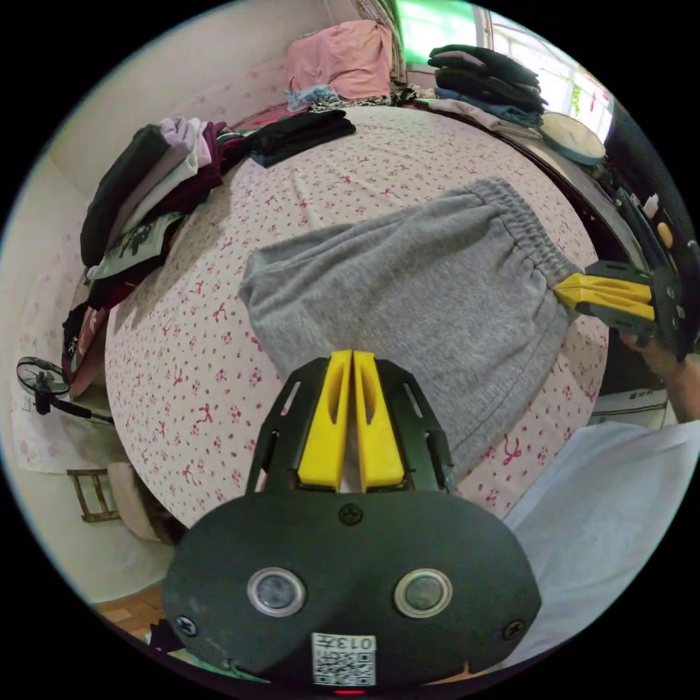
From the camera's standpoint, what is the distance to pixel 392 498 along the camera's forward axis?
0.050m

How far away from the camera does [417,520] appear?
0.144ft

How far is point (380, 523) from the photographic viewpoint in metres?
0.044

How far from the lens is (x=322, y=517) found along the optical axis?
1.78 inches

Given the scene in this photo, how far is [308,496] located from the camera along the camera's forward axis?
50 millimetres

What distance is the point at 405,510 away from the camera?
0.153ft
